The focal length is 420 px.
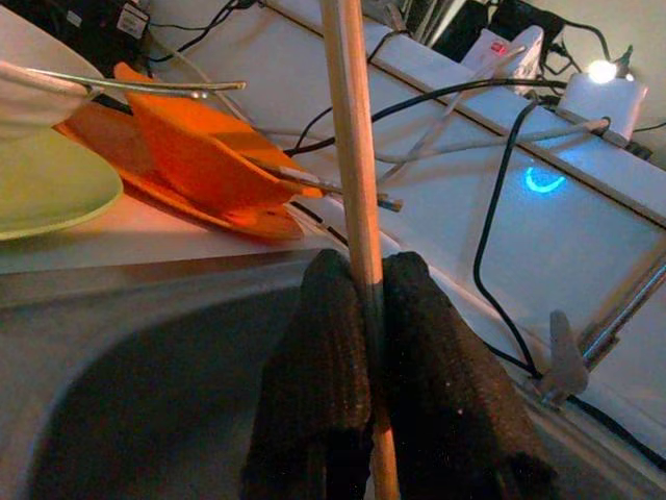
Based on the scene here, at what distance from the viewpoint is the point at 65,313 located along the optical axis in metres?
0.17

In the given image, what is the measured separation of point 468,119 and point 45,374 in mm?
434

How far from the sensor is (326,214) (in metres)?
0.52

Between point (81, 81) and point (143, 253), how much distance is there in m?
0.10

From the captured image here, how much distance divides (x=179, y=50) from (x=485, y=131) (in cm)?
44.0

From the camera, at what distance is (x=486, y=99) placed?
436 millimetres

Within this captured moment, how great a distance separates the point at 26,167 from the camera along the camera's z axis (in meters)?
0.22

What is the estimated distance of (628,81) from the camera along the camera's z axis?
381mm

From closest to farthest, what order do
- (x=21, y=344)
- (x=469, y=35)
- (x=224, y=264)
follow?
(x=21, y=344) < (x=224, y=264) < (x=469, y=35)

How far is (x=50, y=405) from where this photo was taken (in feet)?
0.43

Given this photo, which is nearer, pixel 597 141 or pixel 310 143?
pixel 597 141

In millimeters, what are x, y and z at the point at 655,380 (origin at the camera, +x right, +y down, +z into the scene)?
(321, 132, 413)

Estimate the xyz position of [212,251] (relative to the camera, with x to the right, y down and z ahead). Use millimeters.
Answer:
(-84, 3, 299)

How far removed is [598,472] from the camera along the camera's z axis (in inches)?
13.82

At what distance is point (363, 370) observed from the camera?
63 mm

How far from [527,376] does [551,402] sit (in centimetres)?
3.4

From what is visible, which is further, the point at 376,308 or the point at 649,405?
the point at 649,405

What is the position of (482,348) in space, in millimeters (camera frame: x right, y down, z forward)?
(24, 16, 68)

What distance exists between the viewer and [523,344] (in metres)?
0.43

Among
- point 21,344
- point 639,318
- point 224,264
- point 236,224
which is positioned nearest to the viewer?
point 21,344

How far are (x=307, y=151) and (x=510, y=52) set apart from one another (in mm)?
238

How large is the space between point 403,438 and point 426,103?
0.45 meters
